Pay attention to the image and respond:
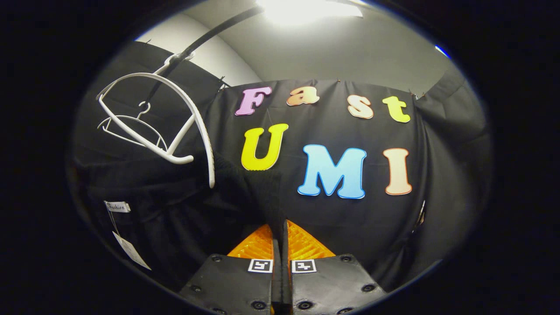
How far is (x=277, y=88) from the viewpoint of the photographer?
3.324 feet

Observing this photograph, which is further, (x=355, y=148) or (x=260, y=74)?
(x=260, y=74)

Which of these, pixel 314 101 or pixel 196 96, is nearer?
pixel 314 101

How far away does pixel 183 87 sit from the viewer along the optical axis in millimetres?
945

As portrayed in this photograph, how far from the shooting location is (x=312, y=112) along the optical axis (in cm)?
84.8

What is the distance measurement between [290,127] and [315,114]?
187 mm

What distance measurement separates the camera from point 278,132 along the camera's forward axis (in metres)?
0.87

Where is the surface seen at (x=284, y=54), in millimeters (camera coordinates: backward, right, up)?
(-1785, 60, 2100)

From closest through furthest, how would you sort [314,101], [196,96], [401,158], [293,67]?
[401,158], [314,101], [196,96], [293,67]

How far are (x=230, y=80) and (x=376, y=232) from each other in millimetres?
2591

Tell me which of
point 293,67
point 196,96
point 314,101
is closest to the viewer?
point 314,101

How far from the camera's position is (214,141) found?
1.04 meters

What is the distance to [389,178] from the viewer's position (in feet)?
1.90

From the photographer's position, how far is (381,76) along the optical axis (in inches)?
60.97

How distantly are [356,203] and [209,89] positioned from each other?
5.922 ft

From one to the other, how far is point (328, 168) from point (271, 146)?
37.5 cm

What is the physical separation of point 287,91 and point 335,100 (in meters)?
0.39

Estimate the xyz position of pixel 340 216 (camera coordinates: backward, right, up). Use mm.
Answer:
(-604, 294, -317)

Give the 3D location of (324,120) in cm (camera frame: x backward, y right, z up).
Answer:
(-80.3, 26.6, 27.7)

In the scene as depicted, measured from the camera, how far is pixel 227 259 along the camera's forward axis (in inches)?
2.40

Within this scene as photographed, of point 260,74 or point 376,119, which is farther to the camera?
point 260,74

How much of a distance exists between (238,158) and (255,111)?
16.94 inches

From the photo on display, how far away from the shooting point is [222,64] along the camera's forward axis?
4.887ft
